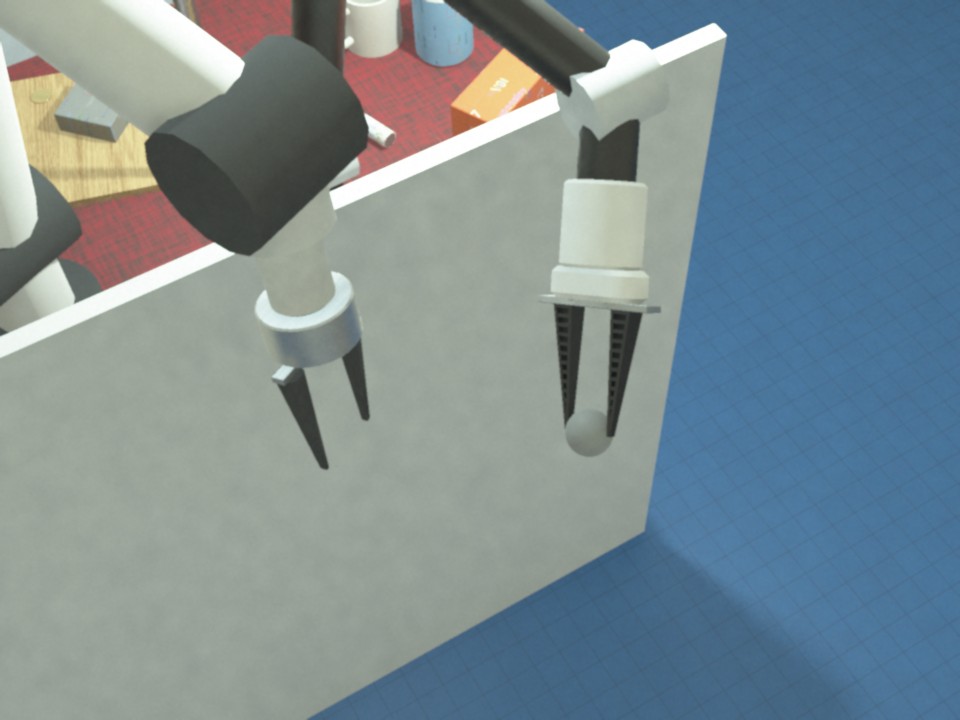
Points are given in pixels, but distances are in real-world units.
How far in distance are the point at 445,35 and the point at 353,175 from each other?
0.31 m

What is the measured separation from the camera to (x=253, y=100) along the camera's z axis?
89.9 cm

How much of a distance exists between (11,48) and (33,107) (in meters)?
0.53

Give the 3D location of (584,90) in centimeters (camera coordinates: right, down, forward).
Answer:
(8.1, -20.9, 101.9)

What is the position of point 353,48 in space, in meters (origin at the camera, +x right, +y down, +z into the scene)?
(-0.162, -0.399, 1.683)

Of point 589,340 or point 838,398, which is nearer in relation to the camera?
point 589,340

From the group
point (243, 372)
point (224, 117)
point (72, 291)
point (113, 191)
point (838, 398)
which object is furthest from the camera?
point (838, 398)

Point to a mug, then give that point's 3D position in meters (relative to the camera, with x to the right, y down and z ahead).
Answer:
[373,27], at (-0.133, -0.416, 1.644)

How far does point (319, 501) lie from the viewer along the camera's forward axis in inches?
59.17

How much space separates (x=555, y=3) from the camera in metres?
2.84

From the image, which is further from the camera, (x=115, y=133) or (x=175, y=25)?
(x=115, y=133)

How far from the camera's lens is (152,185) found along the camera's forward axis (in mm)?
1554

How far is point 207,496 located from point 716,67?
2.226 feet

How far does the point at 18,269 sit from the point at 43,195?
0.08m

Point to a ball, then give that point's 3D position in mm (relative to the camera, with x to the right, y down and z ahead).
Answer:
[588,433], at (88, 60, 1064)

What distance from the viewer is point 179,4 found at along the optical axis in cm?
134.9

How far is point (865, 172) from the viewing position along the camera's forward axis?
2.54m

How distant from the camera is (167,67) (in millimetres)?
897

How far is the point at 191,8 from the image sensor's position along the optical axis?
1630 millimetres
